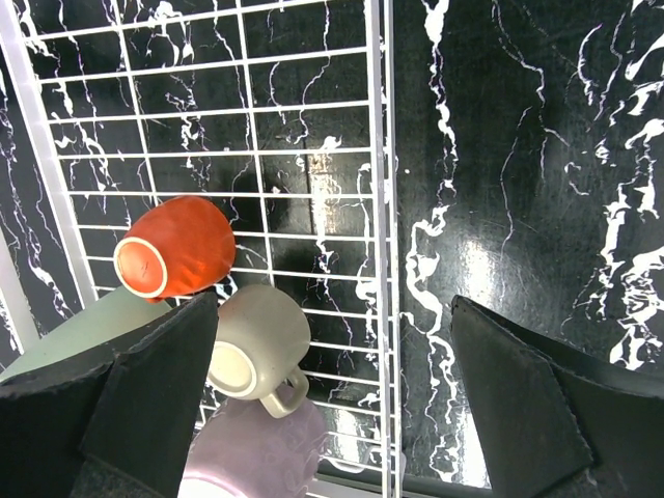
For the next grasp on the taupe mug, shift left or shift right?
left

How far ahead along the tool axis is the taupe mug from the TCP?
approx. 0.039 meters

